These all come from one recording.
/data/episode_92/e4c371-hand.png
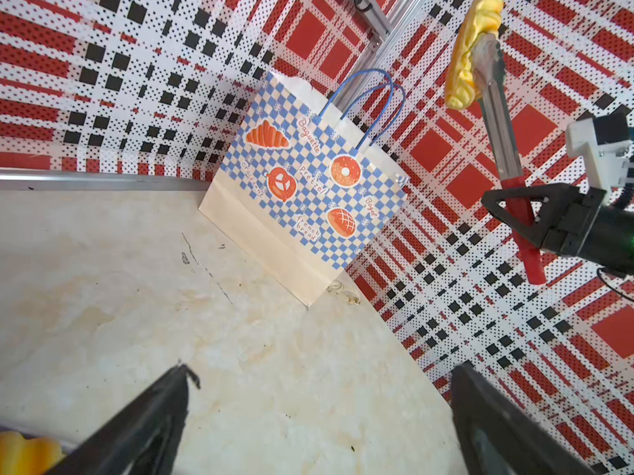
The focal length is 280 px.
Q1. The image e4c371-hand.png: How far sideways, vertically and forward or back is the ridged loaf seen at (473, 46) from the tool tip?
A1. Right: 19.0 centimeters, up: 11.1 centimeters and forward: 32.8 centimeters

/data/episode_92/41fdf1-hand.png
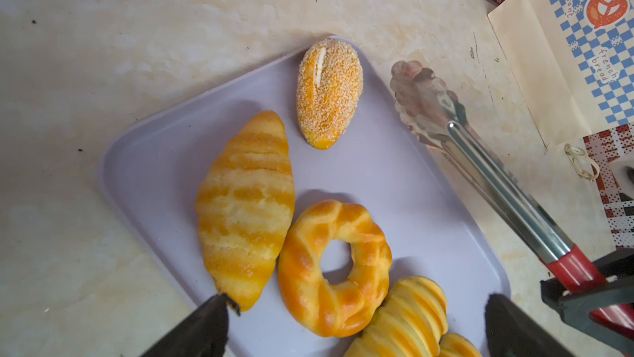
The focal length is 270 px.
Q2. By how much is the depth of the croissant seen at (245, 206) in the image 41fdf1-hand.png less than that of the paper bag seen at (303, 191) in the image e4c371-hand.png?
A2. 28.0 centimeters

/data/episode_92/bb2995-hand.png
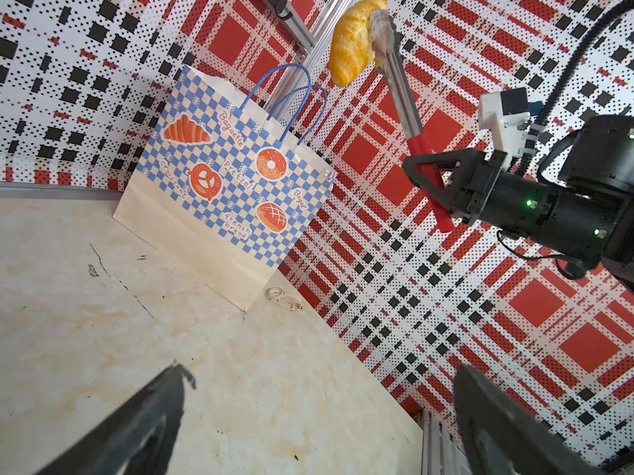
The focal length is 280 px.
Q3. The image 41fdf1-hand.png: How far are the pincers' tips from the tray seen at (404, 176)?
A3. Approximately 23.6 centimeters

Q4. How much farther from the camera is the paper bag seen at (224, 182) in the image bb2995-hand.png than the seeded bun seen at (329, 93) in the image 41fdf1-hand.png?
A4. 20.1 centimeters

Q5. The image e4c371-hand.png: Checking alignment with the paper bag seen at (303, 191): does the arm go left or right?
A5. Left

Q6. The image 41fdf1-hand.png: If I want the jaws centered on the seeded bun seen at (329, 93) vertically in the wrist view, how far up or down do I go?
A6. Up: 2.7 centimeters

